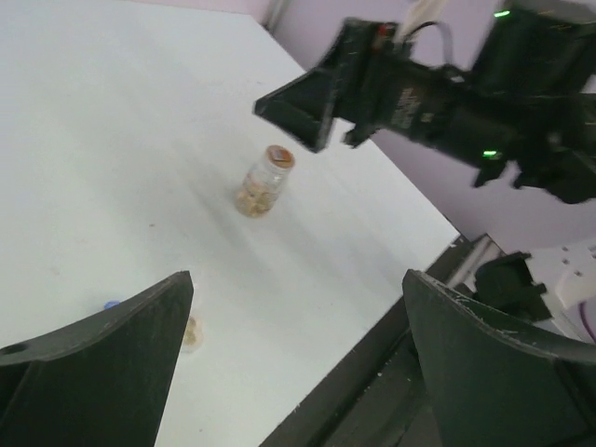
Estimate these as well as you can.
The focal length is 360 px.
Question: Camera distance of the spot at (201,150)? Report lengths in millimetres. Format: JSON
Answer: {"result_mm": 504}

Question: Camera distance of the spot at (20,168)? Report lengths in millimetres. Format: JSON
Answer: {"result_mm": 365}

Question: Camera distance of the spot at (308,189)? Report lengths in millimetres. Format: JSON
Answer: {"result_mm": 567}

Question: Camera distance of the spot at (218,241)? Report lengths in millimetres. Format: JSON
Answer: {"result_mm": 430}

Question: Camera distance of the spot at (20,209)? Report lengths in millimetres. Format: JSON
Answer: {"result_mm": 342}

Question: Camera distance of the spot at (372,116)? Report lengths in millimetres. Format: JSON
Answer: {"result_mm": 290}

